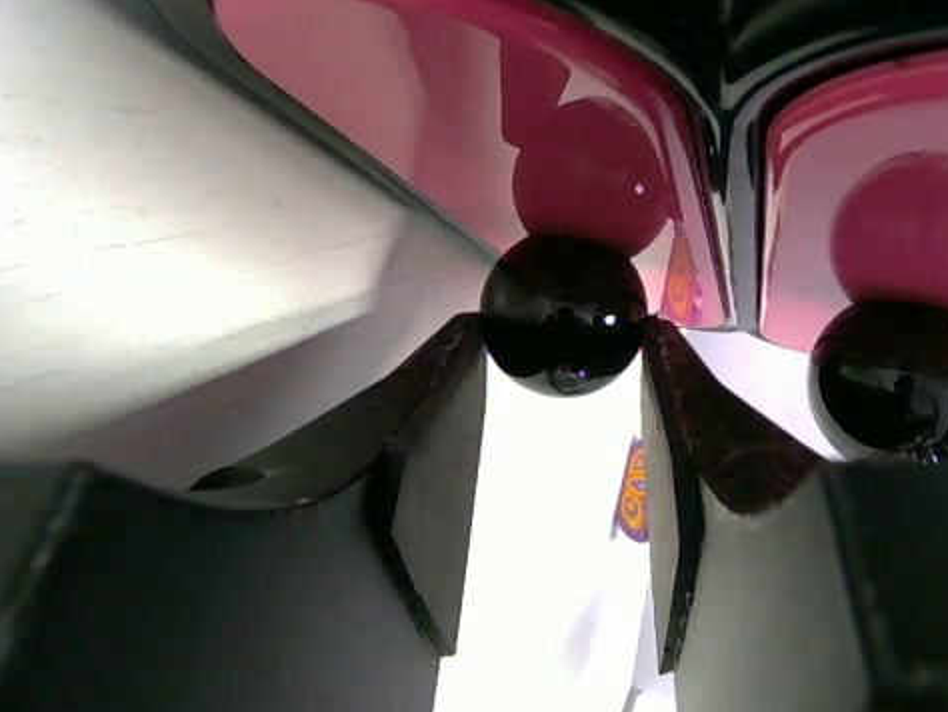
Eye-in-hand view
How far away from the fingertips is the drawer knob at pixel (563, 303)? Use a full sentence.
Measured from the fingertips, the drawer knob at pixel (563, 303) is 19 millimeters away.

